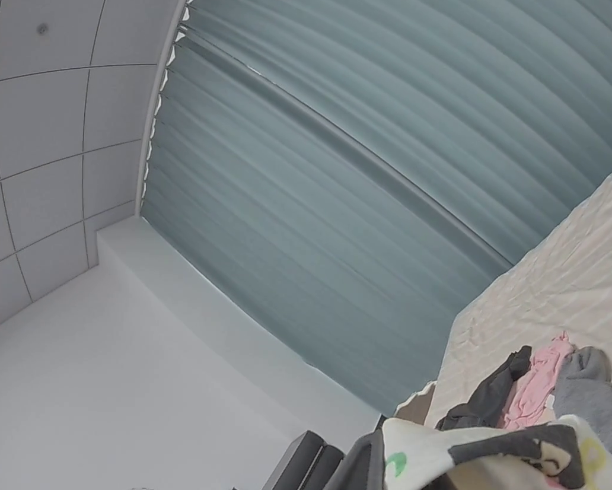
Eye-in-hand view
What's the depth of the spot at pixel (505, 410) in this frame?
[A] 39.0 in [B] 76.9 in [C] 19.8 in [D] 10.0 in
C
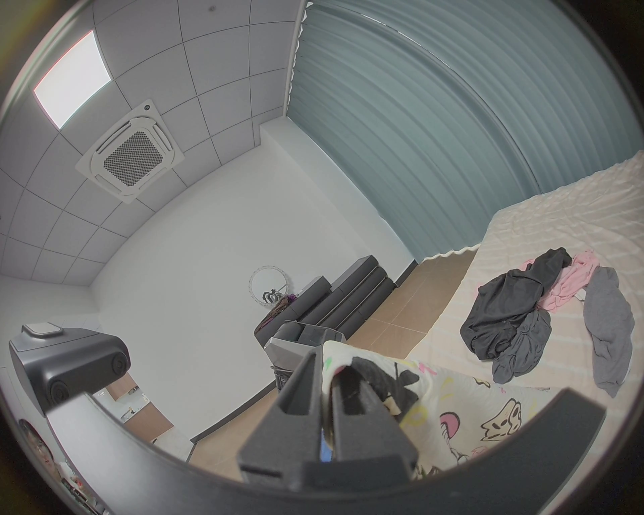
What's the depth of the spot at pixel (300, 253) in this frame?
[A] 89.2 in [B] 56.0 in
A
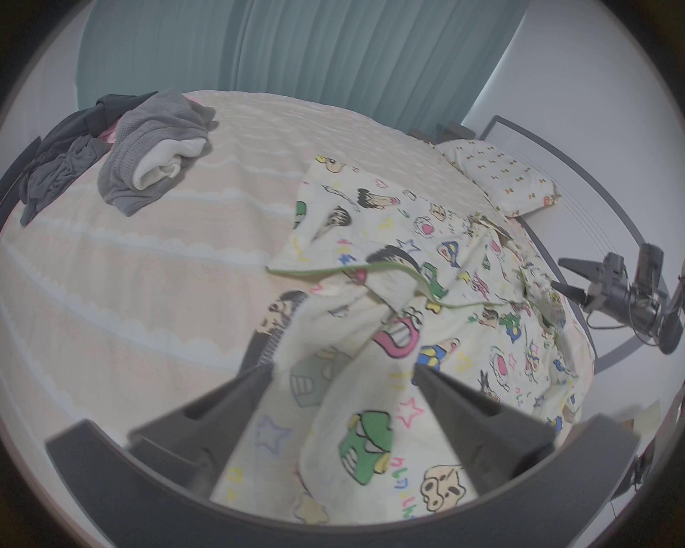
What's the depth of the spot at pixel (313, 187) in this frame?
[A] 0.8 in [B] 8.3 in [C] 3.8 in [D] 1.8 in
B
